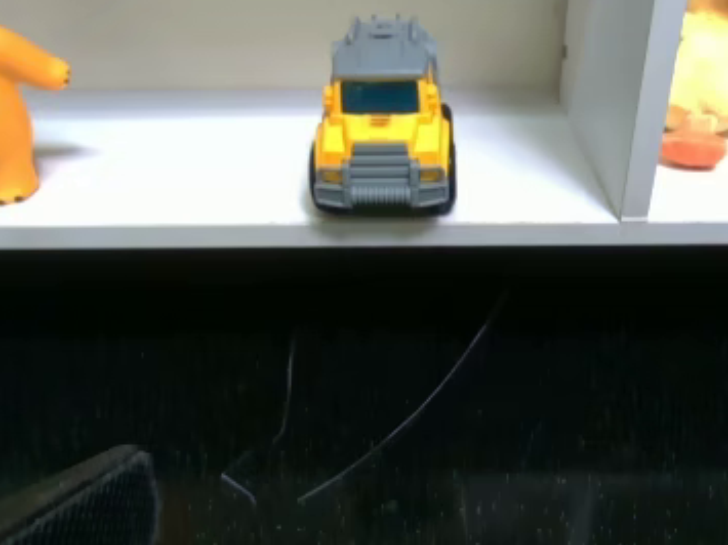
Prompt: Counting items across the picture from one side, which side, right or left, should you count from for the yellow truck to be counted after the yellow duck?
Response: right

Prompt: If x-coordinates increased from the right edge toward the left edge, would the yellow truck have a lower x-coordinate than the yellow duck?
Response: no

